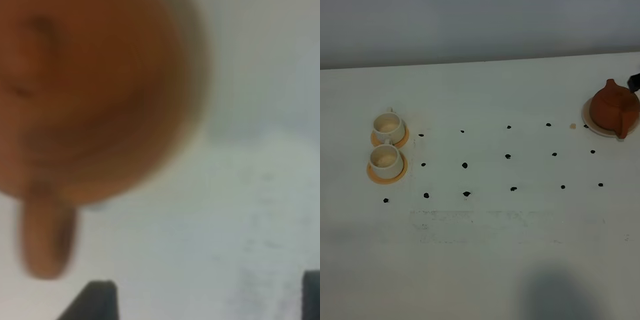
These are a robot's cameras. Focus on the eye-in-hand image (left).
Input: I need the approach-axis distance from the fingertips to the teapot located at x=58, y=75. Round it.
Output: That'd be 0.10 m.
Input: What left/right and up/down correction puts the teapot located at x=58, y=75 dead ahead of the jaws? Round it.
Output: 0.05 m left and 0.03 m up in the gripper frame.
